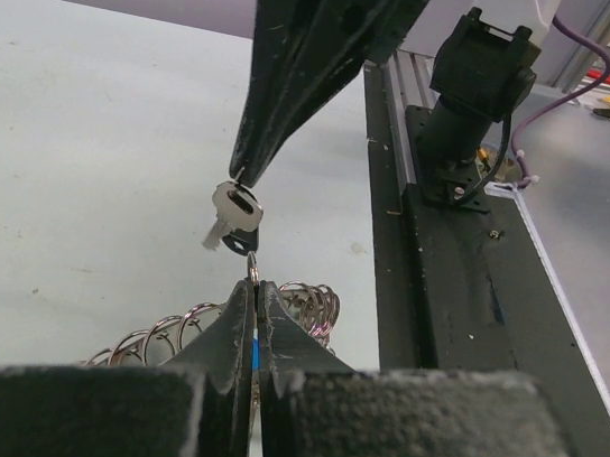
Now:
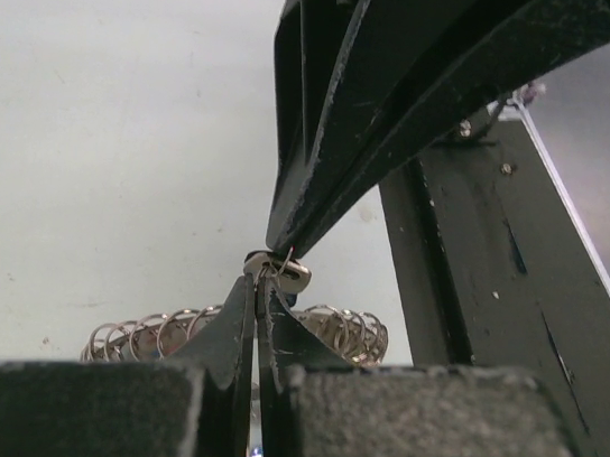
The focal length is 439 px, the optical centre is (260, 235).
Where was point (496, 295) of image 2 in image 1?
[471, 337]
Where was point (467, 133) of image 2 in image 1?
[460, 197]
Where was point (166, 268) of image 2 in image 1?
[162, 255]
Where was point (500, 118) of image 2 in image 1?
[494, 193]
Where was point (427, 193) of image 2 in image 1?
[417, 241]
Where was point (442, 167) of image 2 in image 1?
[434, 222]
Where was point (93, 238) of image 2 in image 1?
[103, 218]
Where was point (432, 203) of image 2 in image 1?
[420, 249]
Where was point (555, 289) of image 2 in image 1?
[530, 342]
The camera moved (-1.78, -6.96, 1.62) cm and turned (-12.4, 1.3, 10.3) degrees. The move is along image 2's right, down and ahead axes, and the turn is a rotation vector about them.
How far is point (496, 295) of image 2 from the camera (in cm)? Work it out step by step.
In image 1: (471, 337)
Lens distortion: small
With the camera's turn undone = (471, 337) rotated by (12.4, -1.3, -10.3) degrees = (461, 203)
Shift in y = 203 − 295 = -92 px
Pixels from centre = 203 − 235 = -32 px
Depth = (focal length × move down − pixels from centre × move ahead) / shift = (439 × (-6.96) − (-32) × 1.62) / (-92) = (-3055.44 − (-51.84)) / (-92) = -3003.6 / (-92) = 32.6 cm
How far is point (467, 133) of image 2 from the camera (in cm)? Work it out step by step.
In image 1: (460, 197)
Lens distortion: small
With the camera's turn undone = (460, 197) rotated by (12.4, -1.3, -10.3) degrees = (439, 63)
Shift in y = 63 − 133 = -70 px
Pixels from centre = 63 − 235 = -172 px
Depth = (focal length × move down − pixels from centre × move ahead) / shift = (439 × (-6.96) − (-172) × 1.62) / (-70) = (-3055.44 − (-278.64)) / (-70) = -2776.8 / (-70) = 39.7 cm
